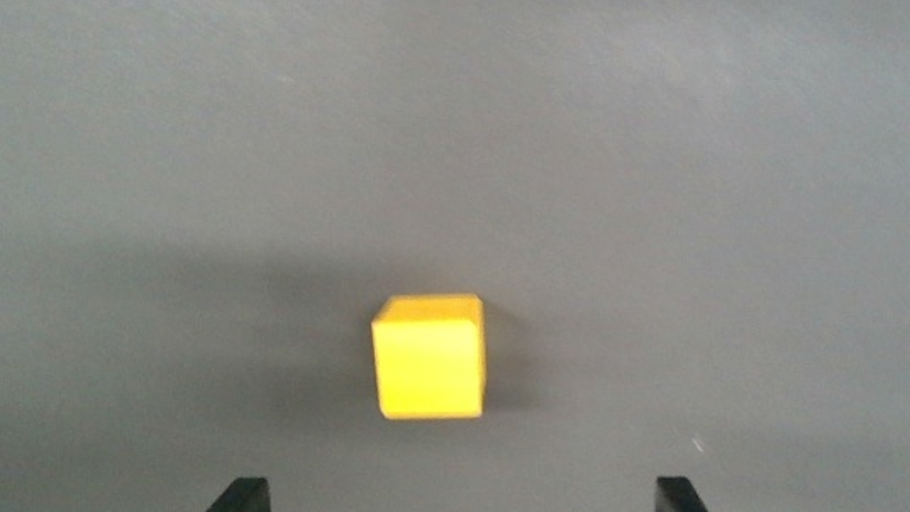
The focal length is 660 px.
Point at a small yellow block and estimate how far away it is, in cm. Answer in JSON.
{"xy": [426, 334], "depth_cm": 32.0}
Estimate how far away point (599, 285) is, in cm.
36.6
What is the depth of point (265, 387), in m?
0.38
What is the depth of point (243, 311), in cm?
37.4
